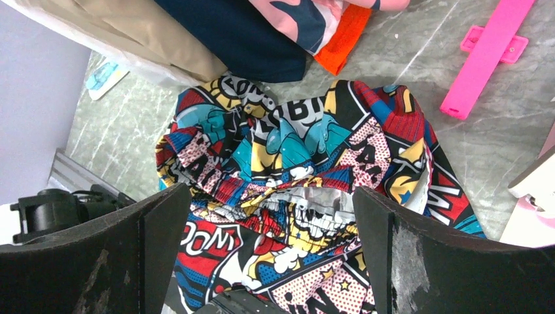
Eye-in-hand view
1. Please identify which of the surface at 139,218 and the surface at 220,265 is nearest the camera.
the surface at 139,218
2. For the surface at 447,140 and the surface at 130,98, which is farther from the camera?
the surface at 130,98
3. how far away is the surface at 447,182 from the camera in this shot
around 28.0 centimeters
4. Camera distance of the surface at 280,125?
around 36.6 centimeters
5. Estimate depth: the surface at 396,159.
around 27.5 centimeters
